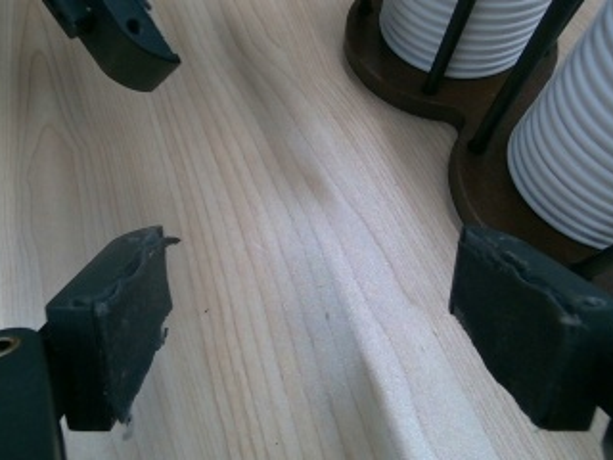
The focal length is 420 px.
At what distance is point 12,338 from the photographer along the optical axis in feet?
0.20

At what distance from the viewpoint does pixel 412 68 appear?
21.0cm

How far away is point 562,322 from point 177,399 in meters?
0.12

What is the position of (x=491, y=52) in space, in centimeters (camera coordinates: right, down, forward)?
(8.3, -8.0, 19.3)

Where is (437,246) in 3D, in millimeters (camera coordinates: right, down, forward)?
(54, 7, 178)

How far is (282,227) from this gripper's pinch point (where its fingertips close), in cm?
6.8

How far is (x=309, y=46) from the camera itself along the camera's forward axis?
0.23 meters

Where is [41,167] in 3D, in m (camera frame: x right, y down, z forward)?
(-0.127, -0.030, 0.190)

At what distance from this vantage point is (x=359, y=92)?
0.711 ft

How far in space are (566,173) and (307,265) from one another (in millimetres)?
100

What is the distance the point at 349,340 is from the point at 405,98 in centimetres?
11.8

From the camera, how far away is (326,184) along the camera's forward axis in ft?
0.62

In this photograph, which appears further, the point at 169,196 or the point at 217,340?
the point at 169,196

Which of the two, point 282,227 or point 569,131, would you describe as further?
point 282,227

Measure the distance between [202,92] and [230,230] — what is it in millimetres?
84

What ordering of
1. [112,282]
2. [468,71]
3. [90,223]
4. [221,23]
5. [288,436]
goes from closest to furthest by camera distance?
[112,282]
[288,436]
[90,223]
[468,71]
[221,23]

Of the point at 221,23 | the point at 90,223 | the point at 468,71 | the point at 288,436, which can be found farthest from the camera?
the point at 221,23

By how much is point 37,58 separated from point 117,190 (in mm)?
110

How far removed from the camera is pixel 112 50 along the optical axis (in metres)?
0.09

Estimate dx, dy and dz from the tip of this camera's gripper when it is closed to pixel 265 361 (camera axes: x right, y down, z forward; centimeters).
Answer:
(-1.6, 4.2, 4.1)

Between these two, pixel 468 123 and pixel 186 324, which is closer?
pixel 186 324

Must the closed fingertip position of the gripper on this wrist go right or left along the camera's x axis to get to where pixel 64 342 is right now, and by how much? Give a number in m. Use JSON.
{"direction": "left", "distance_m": 0.039}

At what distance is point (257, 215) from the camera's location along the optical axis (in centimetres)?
18.2

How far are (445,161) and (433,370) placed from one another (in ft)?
0.31

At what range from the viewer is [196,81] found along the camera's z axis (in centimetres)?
21.8

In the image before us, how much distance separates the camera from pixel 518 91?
0.16m

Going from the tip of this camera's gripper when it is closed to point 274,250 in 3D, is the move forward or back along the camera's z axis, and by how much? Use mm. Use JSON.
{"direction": "forward", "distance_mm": 62}
